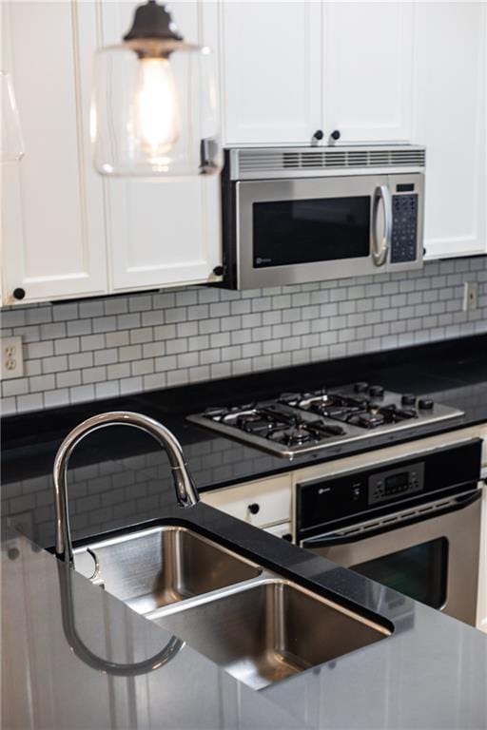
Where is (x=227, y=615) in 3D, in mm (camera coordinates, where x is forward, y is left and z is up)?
(1953, 31, -488)

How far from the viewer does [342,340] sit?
12.3 feet

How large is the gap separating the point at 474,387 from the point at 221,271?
1.21 metres

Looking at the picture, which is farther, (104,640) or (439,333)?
(439,333)

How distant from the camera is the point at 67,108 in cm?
256

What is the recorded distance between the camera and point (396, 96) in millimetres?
3227

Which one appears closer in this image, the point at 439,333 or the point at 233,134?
the point at 233,134

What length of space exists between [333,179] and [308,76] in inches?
12.3

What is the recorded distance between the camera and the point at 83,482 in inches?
102

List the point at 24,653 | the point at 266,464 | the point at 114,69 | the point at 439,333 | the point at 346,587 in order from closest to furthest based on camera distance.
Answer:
the point at 114,69 → the point at 24,653 → the point at 346,587 → the point at 266,464 → the point at 439,333

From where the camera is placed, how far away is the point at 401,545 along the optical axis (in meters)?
3.03

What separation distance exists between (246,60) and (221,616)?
164 centimetres

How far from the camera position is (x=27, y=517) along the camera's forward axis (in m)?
2.31

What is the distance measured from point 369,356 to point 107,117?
281 centimetres

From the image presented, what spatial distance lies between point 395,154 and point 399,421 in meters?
0.85

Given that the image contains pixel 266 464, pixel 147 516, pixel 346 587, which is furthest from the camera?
pixel 266 464

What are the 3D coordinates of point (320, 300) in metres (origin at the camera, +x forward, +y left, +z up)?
(3.66, -0.28, 0.23)

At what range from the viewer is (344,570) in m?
1.95

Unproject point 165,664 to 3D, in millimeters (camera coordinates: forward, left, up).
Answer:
(1537, 119, -459)

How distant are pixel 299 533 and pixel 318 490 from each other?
13 cm

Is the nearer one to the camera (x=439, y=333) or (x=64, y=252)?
(x=64, y=252)

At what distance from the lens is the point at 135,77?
106 cm

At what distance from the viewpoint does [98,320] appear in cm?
312
